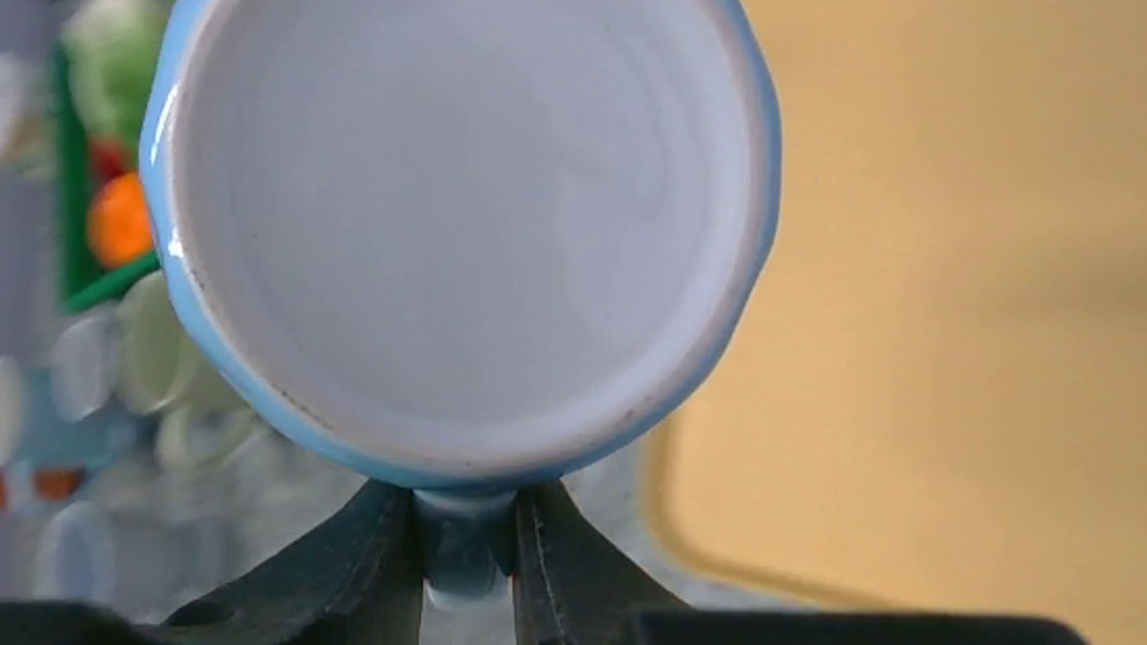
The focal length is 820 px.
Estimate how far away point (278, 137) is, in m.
0.090
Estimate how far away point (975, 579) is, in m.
0.305
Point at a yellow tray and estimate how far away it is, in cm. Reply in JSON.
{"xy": [913, 434], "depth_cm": 32.3}
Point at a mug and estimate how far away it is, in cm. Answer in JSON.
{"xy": [457, 169], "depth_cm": 9.3}
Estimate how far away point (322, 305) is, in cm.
9.4
